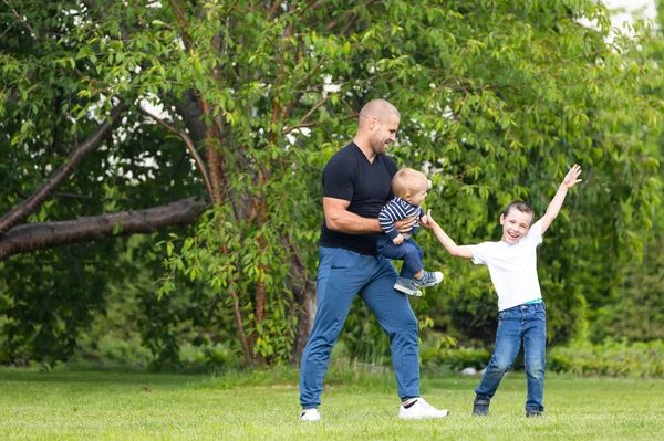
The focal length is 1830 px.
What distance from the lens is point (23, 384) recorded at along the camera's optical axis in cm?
2353

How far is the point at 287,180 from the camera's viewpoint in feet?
62.2

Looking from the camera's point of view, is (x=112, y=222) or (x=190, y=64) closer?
(x=190, y=64)

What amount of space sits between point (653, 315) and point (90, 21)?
61.7 feet

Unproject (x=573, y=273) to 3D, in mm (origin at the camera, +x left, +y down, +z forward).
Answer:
(-3665, 805, 27658)

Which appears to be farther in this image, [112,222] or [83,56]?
[112,222]

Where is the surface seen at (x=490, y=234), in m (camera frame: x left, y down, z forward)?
(-2.16, 0.20, 24.83)

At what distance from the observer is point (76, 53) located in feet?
68.7

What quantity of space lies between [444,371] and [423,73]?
1455 cm

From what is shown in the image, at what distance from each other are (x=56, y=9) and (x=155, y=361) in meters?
10.5

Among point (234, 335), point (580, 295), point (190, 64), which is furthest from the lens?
point (580, 295)

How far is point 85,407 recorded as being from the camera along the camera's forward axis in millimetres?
16653

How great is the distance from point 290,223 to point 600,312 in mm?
19555

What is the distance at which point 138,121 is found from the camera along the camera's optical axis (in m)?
25.0

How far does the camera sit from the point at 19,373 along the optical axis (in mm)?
31001

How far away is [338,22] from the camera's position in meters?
21.0

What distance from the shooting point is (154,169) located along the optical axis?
86.0ft

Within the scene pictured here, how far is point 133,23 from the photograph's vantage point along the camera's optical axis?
2133 centimetres

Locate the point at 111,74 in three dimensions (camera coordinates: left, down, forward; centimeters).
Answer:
(218, -144, 1801)

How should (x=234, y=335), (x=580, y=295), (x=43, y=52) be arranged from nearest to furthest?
(x=43, y=52), (x=234, y=335), (x=580, y=295)

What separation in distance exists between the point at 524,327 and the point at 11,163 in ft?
41.6

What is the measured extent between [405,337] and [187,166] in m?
14.3

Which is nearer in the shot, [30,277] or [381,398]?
[381,398]
